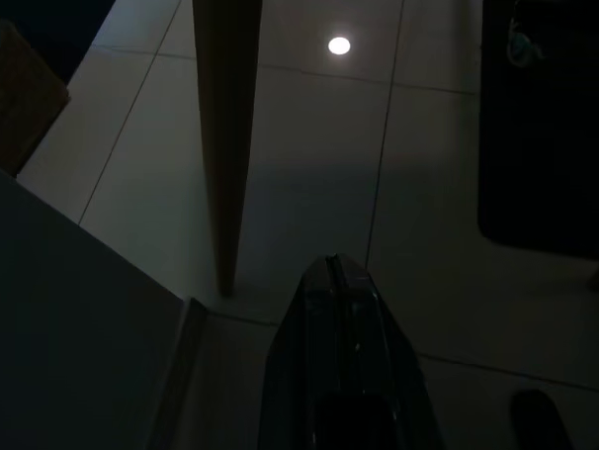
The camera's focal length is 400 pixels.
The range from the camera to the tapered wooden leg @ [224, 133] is 36.5 centimeters.
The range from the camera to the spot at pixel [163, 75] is 94.2 centimeters.
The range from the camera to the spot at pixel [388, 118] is 87.5 centimeters.
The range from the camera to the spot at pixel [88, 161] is 87.3 centimeters.
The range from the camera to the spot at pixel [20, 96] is 81.4 centimeters.
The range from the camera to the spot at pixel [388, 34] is 96.0 centimeters.
